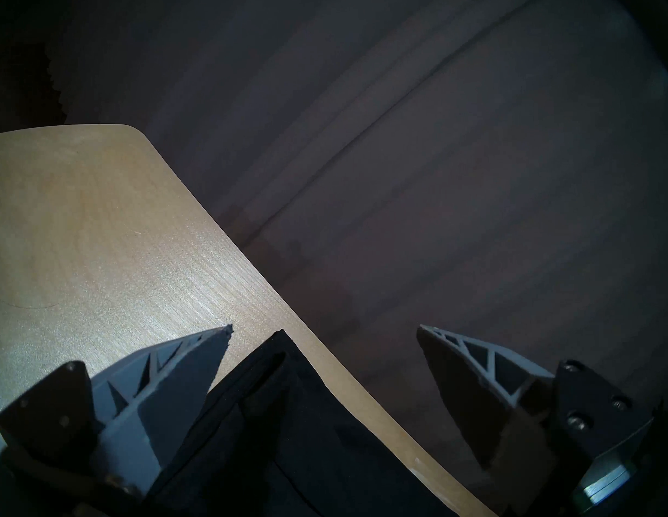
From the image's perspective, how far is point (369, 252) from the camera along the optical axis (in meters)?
0.804

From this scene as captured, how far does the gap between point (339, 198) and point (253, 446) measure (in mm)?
679

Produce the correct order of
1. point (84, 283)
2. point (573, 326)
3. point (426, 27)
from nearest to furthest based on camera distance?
point (84, 283)
point (426, 27)
point (573, 326)

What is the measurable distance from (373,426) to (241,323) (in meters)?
0.184

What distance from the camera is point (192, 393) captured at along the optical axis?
0.263 ft

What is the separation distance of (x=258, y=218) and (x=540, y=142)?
0.835 m

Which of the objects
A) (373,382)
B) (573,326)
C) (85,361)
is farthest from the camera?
(373,382)

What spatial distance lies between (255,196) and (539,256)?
0.855m

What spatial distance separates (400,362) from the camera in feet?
2.972

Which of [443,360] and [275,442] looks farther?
[275,442]

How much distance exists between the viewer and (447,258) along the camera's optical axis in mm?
760

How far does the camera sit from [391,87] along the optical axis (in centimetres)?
63.4

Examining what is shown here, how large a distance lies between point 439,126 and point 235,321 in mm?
687

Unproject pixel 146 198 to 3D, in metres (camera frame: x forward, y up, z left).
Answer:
(0.214, 0.053, 0.164)

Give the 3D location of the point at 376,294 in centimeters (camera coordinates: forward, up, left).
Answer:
(84.2, -11.3, -13.7)

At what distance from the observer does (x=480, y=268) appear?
0.748 meters

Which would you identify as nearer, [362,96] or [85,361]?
[85,361]

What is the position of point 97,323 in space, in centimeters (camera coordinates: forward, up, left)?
(13.4, -3.9, 13.9)

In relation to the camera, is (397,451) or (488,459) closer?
(488,459)

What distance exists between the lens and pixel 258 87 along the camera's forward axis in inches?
27.47

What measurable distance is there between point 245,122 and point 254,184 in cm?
18.2

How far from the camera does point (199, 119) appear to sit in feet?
2.507

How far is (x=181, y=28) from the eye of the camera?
0.675m
